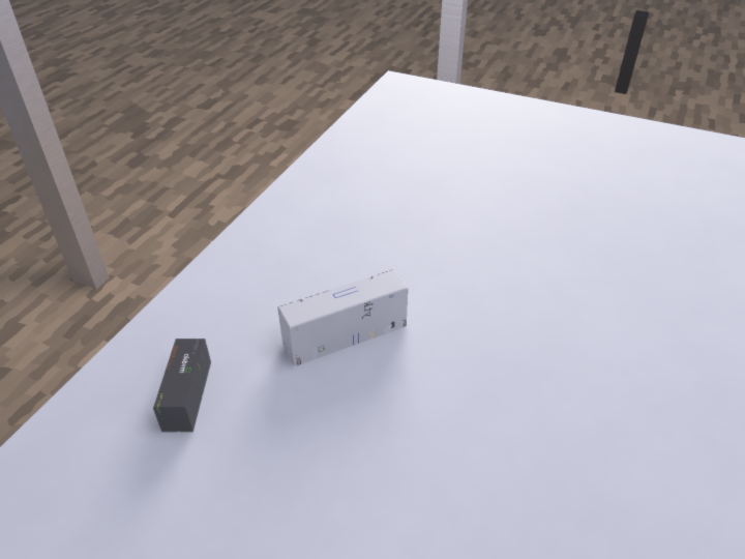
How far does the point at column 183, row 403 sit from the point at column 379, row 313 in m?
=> 0.157 m
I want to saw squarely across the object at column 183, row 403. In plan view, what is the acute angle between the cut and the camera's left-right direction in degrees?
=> 1°
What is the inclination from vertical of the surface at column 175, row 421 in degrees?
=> 0°
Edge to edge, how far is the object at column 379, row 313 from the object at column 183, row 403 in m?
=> 0.055 m
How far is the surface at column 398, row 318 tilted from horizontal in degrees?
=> 90°
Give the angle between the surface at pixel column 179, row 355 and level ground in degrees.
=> 0°
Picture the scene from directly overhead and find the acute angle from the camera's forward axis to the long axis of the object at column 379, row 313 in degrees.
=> 64°
